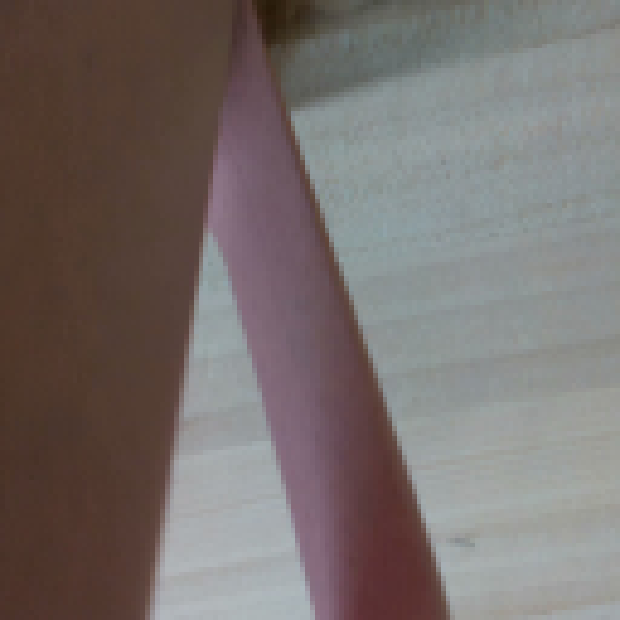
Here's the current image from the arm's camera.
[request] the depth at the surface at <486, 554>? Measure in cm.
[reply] 16.7 centimeters
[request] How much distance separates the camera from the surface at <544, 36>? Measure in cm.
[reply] 10.3 centimeters
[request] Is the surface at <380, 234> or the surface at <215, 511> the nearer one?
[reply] The surface at <380, 234>
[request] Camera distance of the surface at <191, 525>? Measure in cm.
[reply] 15.8 centimeters
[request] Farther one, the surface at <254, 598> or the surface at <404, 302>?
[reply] The surface at <254, 598>
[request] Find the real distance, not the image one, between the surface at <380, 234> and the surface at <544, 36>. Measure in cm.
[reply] 3.9 centimeters
